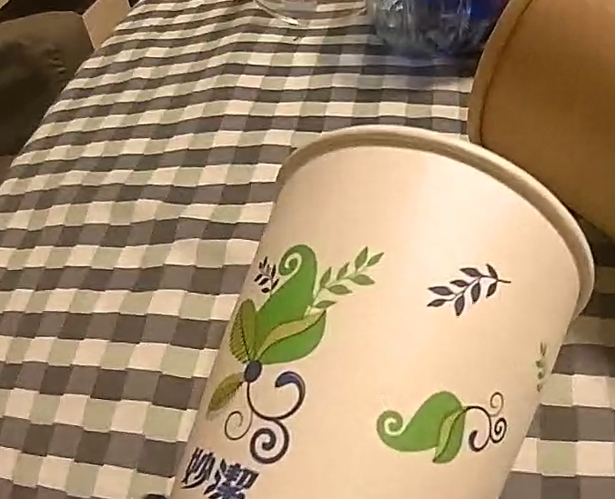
Estimate the camera's range to the surface at (x=591, y=334). (Unit: centimetres)

13.9 centimetres

Estimate the camera's range to the surface at (x=346, y=402). (Unit: centimetres)

7.7 centimetres

Estimate the camera's range to the surface at (x=573, y=275). (Unit: centimetres)

9.2 centimetres

